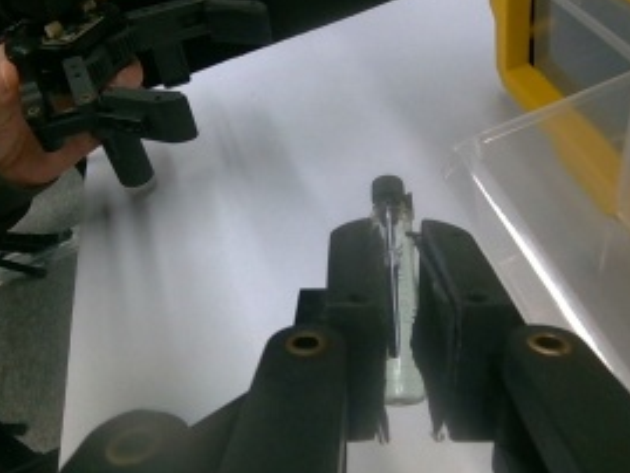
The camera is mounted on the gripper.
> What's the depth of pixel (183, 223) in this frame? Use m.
0.34
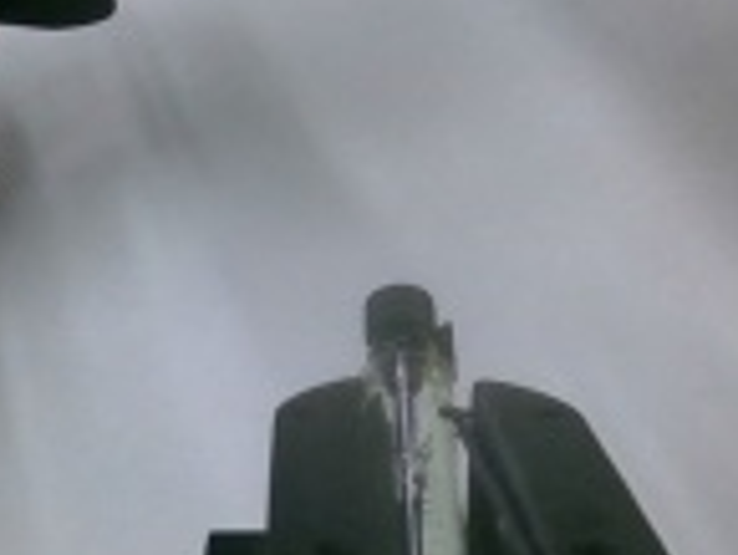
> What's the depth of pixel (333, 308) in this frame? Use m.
0.27
